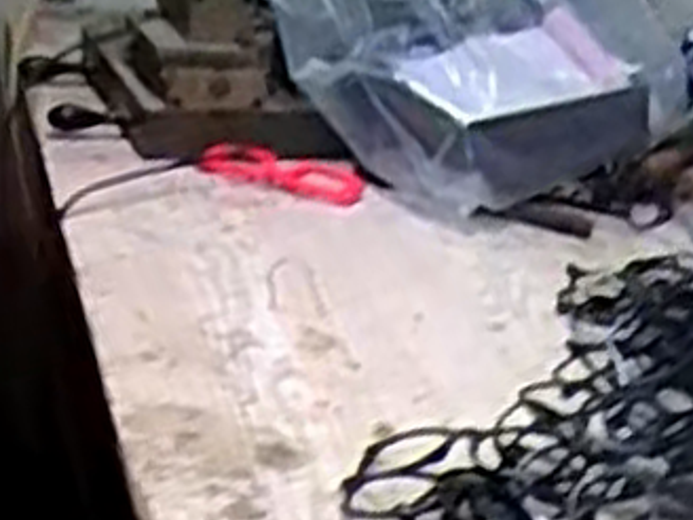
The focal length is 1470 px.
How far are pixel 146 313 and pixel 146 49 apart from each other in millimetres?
424

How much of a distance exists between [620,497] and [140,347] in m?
0.388

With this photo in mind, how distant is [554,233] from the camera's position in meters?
1.410

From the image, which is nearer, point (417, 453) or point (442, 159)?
point (417, 453)

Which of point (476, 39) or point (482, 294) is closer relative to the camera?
point (482, 294)

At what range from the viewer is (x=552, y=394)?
104.7 centimetres

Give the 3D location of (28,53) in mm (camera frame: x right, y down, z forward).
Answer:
(-350, -229, 1668)

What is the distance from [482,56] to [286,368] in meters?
0.533

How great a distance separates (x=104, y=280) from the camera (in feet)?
3.963

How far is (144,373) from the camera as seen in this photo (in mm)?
1080

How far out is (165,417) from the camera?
104.1 centimetres

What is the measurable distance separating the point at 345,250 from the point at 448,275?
10.3cm

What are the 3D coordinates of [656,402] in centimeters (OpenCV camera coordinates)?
(21.1, 9.8, 98.9)

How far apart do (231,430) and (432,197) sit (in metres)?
0.480

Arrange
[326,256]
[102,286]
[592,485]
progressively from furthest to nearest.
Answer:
[326,256]
[102,286]
[592,485]

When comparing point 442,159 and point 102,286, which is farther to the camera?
point 442,159

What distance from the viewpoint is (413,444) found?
0.968m

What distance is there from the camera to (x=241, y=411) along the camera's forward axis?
3.459 ft

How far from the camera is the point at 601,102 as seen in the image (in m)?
1.458

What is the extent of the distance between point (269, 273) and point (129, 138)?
0.310 metres

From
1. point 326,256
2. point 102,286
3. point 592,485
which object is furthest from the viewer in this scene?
point 326,256

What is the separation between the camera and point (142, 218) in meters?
1.353

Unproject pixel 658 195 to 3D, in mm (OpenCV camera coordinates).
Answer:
(321, -66, 1494)
